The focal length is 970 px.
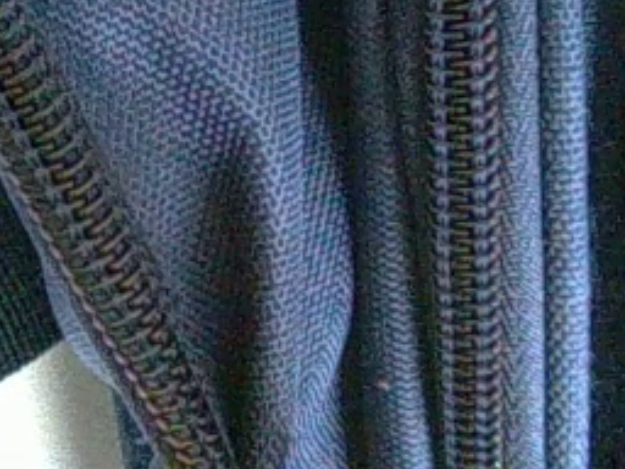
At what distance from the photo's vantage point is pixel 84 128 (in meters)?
0.08

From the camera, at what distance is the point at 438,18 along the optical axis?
89mm

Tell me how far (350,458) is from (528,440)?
0.02 metres

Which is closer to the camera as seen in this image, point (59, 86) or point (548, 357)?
point (59, 86)

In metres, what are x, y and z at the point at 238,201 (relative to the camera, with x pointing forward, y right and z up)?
(0.088, -0.007, 0.003)

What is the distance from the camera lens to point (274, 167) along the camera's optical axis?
0.09 m

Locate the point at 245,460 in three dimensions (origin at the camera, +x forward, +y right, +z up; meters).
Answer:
(0.090, -0.006, -0.021)

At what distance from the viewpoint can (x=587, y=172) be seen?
100mm

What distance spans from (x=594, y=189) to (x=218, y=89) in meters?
0.04

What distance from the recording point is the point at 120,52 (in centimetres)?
8.3

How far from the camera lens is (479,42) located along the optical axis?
89 mm

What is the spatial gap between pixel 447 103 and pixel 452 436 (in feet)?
0.12

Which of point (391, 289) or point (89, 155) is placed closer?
point (89, 155)

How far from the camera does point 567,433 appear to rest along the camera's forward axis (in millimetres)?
106

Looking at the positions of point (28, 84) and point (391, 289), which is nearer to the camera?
point (28, 84)

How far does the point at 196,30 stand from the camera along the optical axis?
0.09 meters

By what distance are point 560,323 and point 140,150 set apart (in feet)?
0.15

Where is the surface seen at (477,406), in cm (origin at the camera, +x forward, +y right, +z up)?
(10.1, 1.7, -1.7)

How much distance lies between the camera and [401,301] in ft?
0.33

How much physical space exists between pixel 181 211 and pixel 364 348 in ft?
0.09

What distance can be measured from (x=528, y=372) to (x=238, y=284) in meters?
0.03
